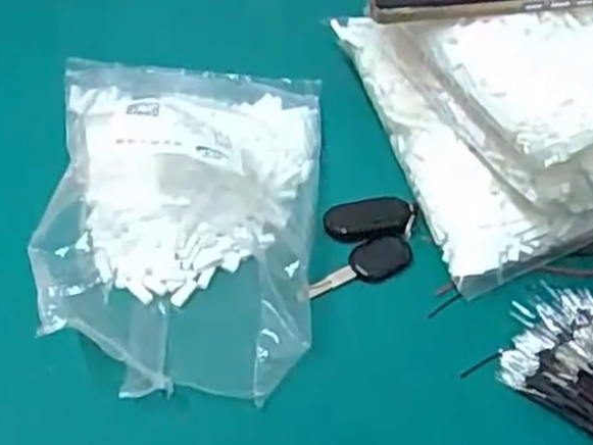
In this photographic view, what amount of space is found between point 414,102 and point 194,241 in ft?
0.59

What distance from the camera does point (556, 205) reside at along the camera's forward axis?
1.450ft

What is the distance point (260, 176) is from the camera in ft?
1.66

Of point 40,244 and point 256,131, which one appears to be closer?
point 40,244

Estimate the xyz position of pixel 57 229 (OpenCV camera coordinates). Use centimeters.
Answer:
(-12.5, 0.3, 39.8)

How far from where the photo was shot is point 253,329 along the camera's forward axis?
1.422ft

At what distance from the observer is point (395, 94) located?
54.3 cm

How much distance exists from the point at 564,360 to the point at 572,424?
3.7 cm

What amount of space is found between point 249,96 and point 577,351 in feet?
0.94

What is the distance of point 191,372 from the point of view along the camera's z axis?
41.5 centimetres

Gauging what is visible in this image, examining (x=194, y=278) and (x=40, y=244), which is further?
(x=194, y=278)

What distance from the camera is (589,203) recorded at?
0.45m

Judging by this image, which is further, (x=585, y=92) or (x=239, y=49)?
(x=239, y=49)

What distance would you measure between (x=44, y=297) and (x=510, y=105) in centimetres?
26.9

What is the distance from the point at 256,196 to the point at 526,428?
217 millimetres

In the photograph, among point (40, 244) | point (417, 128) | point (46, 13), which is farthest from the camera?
point (46, 13)

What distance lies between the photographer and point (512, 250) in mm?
475

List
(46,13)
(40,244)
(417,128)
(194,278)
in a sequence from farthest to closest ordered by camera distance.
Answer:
(46,13)
(417,128)
(194,278)
(40,244)

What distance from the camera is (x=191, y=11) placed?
29.31 inches

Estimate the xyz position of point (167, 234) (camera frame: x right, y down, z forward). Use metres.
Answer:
(-0.081, 0.007, 0.479)

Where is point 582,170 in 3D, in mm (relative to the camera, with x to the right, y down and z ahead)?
(160, -29, 428)

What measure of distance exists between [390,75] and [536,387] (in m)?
0.24

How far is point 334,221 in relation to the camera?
50.4 cm
